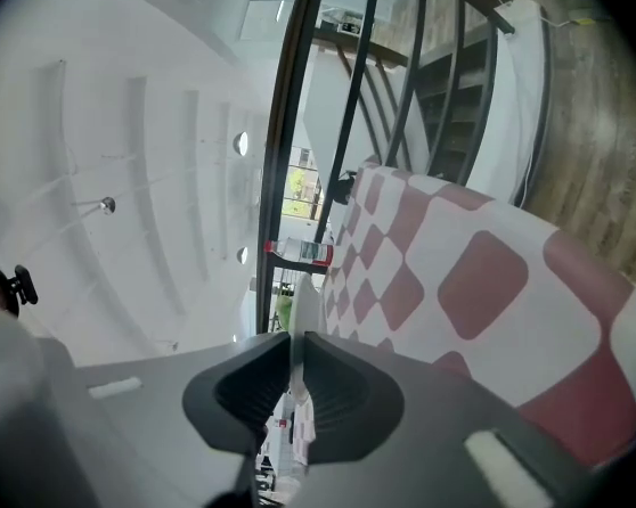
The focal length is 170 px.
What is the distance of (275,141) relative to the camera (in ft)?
1.59

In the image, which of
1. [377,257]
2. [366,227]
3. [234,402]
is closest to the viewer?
[234,402]

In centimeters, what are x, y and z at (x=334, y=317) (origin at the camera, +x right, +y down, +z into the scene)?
(5.1, 18.8, 49.8)

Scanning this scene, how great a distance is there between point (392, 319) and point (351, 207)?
1.159 ft

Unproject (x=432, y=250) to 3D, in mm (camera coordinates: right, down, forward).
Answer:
(135, -4, 187)

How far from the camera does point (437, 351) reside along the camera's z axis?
0.15 m

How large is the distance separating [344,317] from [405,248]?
0.831ft

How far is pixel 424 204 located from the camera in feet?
0.68

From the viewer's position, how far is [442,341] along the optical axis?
146 millimetres

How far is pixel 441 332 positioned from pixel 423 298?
0.05 meters

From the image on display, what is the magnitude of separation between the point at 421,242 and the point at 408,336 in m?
0.12

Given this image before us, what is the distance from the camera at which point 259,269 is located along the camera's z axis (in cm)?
76.1

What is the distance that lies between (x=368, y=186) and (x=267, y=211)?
0.38 metres

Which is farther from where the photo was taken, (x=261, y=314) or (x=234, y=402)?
(x=261, y=314)

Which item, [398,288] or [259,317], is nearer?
[398,288]

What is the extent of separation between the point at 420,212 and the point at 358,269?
0.677ft

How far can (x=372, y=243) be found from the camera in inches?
13.66

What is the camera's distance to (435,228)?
18.5 centimetres

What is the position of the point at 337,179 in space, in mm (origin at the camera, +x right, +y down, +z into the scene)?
(73, -264, 585)

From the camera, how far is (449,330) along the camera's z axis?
142mm

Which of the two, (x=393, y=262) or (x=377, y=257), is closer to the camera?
(x=393, y=262)

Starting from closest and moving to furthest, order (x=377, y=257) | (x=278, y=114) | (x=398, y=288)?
(x=398, y=288), (x=377, y=257), (x=278, y=114)

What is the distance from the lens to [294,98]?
42.2cm
